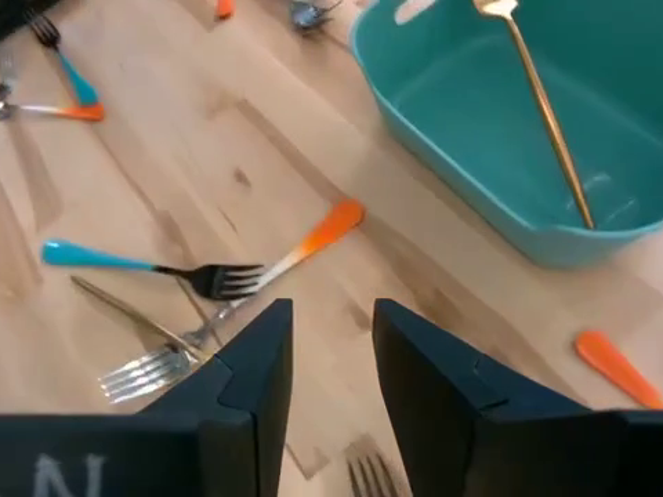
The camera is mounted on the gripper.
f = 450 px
<question>If the teal handle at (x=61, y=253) slid straight away from the gripper, which way would it move across this image, right or left?</question>
<answer>left</answer>
<question>If a pan meant to centre the teal handle went the right way but far too far, which edge of the view would the teal handle drift toward, left or right?</question>
<answer>right</answer>
